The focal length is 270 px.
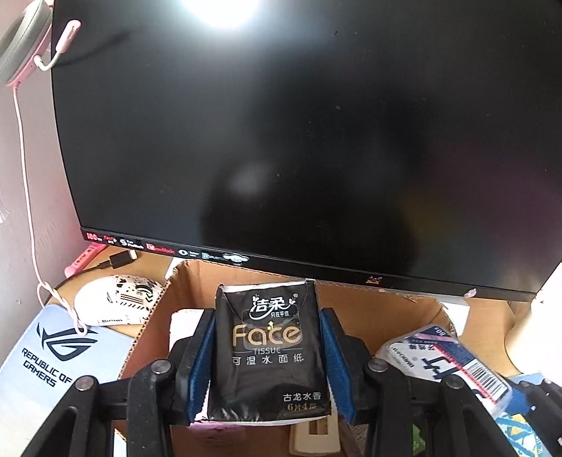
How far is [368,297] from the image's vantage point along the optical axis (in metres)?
0.213

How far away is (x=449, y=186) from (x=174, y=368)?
0.214 metres

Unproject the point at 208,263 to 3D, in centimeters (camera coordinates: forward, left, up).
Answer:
(20.7, 5.8, -2.7)

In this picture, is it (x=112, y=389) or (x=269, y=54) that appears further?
(x=269, y=54)

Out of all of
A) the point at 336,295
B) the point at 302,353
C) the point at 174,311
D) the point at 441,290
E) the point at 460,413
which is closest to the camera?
the point at 460,413

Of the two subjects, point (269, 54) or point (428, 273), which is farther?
point (428, 273)

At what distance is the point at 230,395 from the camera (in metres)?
0.085

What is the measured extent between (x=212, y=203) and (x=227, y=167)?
0.033 metres

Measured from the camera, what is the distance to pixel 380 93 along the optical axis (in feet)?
0.480

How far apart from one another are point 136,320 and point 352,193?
25.3 cm

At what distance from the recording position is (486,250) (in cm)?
21.2

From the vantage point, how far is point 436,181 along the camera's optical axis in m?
0.178

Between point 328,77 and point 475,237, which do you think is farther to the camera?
point 475,237

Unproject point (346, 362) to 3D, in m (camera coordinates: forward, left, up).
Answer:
(0.079, -0.022, -0.044)

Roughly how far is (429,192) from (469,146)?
2.01 inches

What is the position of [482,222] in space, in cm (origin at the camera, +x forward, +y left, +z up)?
(19.4, -18.7, 1.0)

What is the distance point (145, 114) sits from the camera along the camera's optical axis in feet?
0.524

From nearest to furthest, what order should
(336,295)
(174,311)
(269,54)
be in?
(269,54) → (174,311) → (336,295)

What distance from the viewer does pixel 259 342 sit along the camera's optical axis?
10.0 cm

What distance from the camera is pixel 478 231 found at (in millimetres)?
201

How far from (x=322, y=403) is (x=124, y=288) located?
0.829ft

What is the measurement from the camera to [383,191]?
188mm

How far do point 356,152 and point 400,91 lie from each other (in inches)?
2.10
